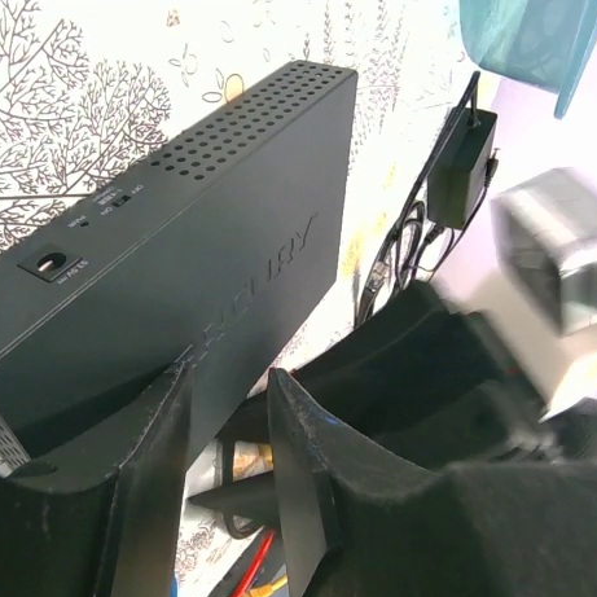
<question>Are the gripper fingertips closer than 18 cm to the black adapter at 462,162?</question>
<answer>no</answer>
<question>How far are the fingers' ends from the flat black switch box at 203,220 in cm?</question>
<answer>around 4.7 cm</answer>
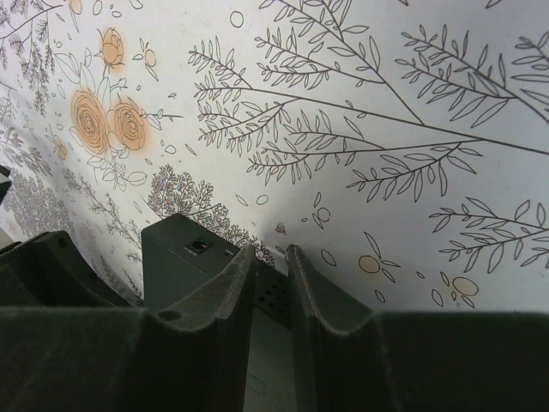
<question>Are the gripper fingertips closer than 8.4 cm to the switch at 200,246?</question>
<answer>yes</answer>
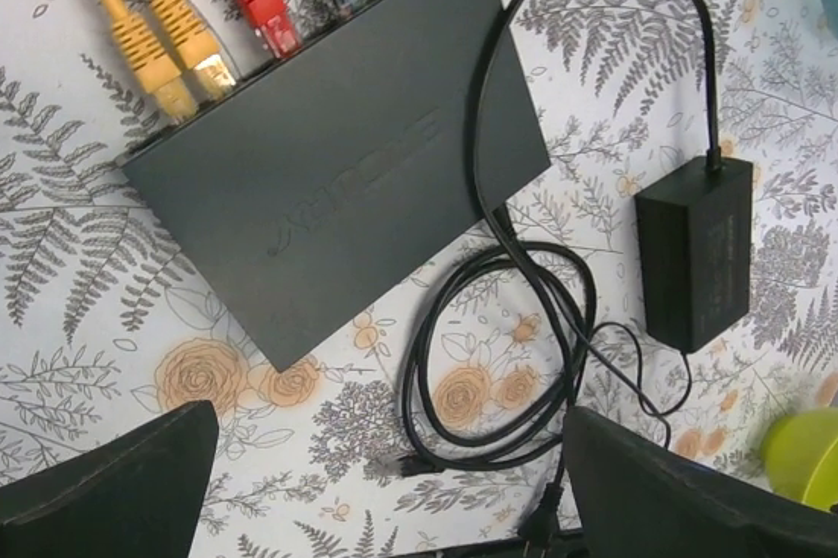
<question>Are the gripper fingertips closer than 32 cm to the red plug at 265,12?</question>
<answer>yes</answer>
